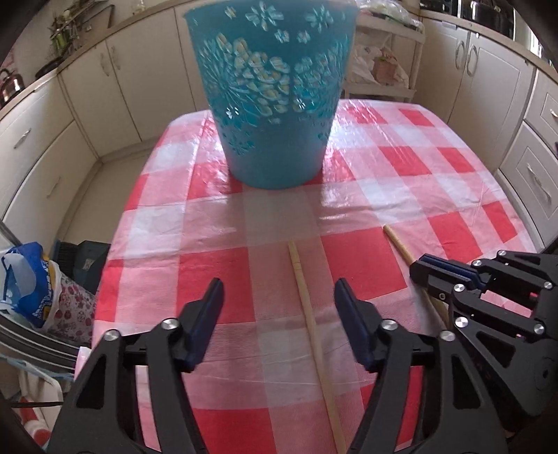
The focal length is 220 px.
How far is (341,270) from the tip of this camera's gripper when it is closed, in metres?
0.05

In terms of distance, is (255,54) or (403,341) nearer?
(403,341)

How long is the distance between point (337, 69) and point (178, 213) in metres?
0.17

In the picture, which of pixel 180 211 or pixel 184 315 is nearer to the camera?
pixel 184 315

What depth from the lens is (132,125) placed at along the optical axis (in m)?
0.88

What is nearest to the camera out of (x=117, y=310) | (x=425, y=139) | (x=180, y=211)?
(x=117, y=310)

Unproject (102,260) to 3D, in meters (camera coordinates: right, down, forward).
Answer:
(-0.678, 0.127, 0.619)

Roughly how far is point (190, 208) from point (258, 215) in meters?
0.06

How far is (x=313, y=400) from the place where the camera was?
0.09 m

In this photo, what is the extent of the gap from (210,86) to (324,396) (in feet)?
0.71

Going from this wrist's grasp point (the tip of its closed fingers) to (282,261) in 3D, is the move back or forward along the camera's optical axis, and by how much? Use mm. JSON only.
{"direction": "forward", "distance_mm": 21}

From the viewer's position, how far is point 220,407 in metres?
0.09

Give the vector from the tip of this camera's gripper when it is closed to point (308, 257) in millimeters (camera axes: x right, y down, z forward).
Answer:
(22, -13, 22)

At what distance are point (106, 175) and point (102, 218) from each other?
0.38 metres

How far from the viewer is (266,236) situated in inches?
6.47

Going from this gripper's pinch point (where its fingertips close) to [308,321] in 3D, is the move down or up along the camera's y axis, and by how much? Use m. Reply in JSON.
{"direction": "down", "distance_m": 0.025}

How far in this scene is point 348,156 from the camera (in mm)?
222

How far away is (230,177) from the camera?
0.673 feet

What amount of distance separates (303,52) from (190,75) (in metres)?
0.98

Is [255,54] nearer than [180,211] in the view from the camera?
Yes

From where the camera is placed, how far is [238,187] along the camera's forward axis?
0.647 feet

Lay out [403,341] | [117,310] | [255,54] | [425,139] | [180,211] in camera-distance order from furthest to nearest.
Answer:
[425,139]
[180,211]
[117,310]
[255,54]
[403,341]

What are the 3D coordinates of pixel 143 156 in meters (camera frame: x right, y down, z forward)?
(-0.761, -0.402, 1.004)

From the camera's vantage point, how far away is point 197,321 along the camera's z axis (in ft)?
0.26

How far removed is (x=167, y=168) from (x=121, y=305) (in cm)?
16.0

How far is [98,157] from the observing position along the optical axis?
0.96 metres

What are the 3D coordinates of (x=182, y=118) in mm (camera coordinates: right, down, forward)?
(-156, -178, 296)
